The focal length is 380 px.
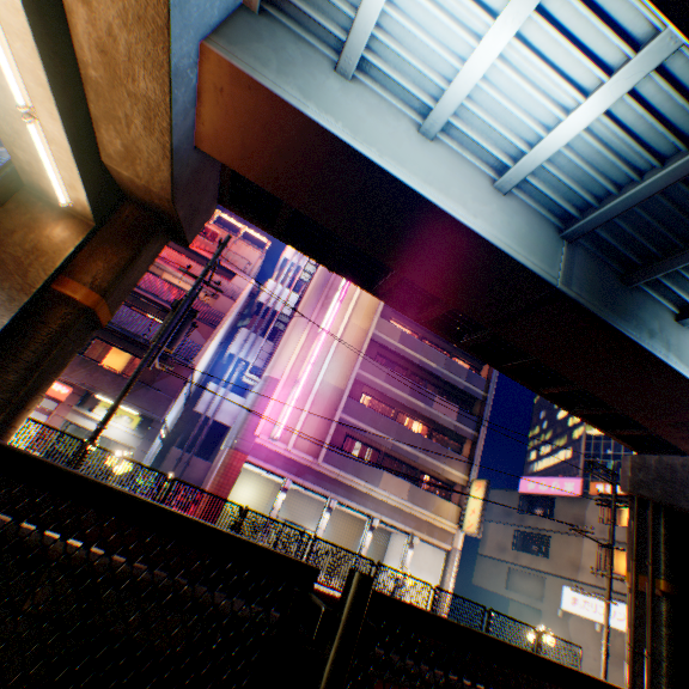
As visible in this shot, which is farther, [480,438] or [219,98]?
[480,438]

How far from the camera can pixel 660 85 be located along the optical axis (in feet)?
17.4

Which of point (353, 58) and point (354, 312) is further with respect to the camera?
point (354, 312)

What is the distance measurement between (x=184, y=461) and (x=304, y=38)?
23674 millimetres

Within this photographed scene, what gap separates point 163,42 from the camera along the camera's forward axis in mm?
4950

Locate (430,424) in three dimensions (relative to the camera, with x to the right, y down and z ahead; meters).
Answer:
(6.15, 5.71, 27.41)

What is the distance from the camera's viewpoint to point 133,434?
19276 mm

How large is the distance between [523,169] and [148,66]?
6.11 metres

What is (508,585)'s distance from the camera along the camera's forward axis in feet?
102

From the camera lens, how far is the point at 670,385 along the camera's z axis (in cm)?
840

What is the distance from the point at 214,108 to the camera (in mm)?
6557

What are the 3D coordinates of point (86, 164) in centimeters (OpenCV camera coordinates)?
(-477, -334, 713)

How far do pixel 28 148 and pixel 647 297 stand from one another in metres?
12.7

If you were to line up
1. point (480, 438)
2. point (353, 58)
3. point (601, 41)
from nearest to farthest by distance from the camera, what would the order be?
1. point (601, 41)
2. point (353, 58)
3. point (480, 438)

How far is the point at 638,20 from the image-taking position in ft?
16.2

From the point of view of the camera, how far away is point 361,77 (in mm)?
6718

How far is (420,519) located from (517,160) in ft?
72.6

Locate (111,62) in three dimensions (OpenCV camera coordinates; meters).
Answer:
(-3.33, -4.04, 5.51)

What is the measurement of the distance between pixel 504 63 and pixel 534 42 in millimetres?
439

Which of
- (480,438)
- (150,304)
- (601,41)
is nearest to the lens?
(601,41)

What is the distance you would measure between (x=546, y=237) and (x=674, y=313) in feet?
12.6

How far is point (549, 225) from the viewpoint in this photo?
7.65 metres
